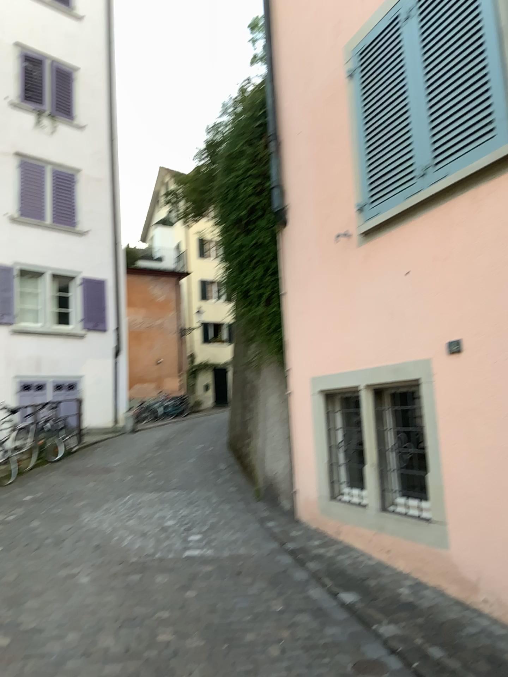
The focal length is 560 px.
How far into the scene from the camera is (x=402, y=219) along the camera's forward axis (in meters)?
4.00

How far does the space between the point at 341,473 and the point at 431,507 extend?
4.25ft

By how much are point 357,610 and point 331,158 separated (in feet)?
11.4

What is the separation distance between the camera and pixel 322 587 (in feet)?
12.4

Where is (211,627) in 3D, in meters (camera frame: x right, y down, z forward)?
(-0.25, 1.67, 3.26)

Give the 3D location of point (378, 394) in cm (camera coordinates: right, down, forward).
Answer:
(93, 44, 428)

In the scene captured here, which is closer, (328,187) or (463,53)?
(463,53)

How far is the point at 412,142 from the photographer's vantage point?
3.82 m

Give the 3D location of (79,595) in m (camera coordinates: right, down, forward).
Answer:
(-1.15, 1.69, 3.69)

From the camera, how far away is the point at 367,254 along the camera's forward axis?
4.36 m

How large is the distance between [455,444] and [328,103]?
308 centimetres

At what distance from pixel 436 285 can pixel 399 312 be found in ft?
1.36

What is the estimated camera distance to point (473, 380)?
3.28 m

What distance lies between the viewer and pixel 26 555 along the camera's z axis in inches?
176

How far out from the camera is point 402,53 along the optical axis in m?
3.93

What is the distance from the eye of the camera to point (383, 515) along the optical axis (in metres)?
4.16

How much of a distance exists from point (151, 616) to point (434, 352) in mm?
2389

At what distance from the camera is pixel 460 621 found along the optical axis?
3148 millimetres

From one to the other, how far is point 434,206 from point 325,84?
191 centimetres
